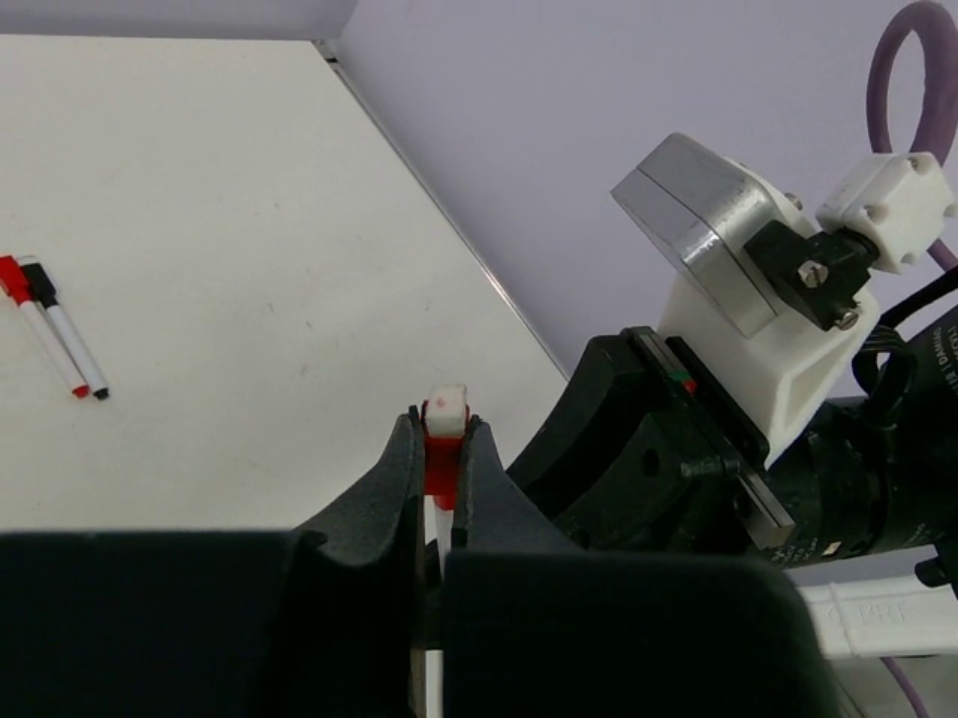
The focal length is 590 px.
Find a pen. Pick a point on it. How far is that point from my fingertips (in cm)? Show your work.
Where the fingertips would meet: pixel (453, 432), depth ≈ 14.9 cm
Pen: pixel (41, 284), depth ≈ 39.2 cm
Forward = object depth - fingertip depth = 39.2 - 14.9 = 24.3 cm
Right of the fingertips ≈ -28.9 cm
Down from the fingertips ≈ -7.0 cm
Straight-line distance = sqrt(forward^2 + right^2 + down^2) = sqrt(24.3^2 + (-28.9)^2 + (-7.0)^2) = 38.4 cm
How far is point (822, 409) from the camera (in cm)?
19.9
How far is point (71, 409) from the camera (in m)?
0.380
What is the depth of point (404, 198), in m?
0.700
